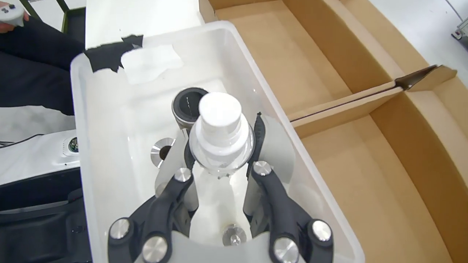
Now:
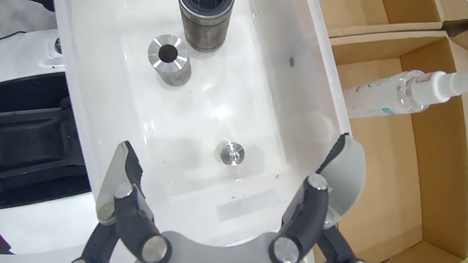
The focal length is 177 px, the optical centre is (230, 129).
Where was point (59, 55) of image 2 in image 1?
[72, 153]
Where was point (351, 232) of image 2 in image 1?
out of view
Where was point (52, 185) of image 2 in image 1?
out of view
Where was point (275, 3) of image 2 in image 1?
[249, 100]
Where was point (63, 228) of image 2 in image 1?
out of view
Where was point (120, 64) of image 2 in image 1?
[127, 164]
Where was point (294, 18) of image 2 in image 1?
[265, 111]
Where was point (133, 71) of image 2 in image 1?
[138, 168]
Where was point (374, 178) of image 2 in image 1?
[389, 236]
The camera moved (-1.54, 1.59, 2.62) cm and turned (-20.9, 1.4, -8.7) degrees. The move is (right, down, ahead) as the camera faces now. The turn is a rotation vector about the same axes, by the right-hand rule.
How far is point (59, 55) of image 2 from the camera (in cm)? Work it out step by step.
Match in image 1: (72, 153)
Lens distortion: too large to triangulate
Depth by eye ≈ 38.9 cm
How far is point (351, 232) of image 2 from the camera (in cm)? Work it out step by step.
Match in image 1: out of view, so can't triangulate
Depth by eye ≈ 24.0 cm
